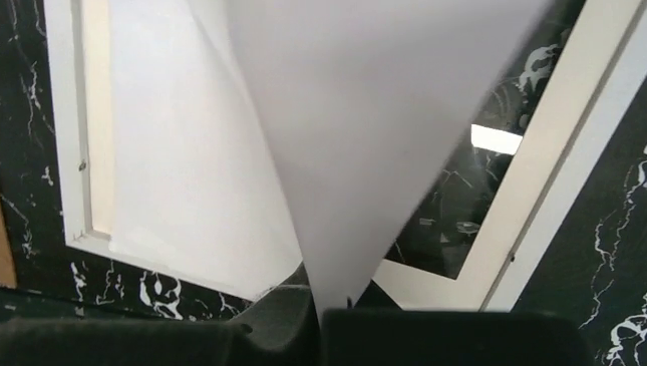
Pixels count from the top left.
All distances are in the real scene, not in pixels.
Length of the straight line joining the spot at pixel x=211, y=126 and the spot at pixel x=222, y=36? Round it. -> I get 6 centimetres.
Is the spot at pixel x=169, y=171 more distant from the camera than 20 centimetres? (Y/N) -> Y
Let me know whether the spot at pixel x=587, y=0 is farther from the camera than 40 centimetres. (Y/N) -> N
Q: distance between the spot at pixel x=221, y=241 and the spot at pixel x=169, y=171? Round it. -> Somewhere around 6 centimetres.
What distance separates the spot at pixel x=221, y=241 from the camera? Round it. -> About 33 centimetres from the camera.
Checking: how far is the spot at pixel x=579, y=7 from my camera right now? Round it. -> Its depth is about 23 centimetres.
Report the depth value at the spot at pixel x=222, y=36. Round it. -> Somewhere near 27 centimetres.
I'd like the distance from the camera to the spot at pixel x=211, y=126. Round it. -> That's 30 centimetres.
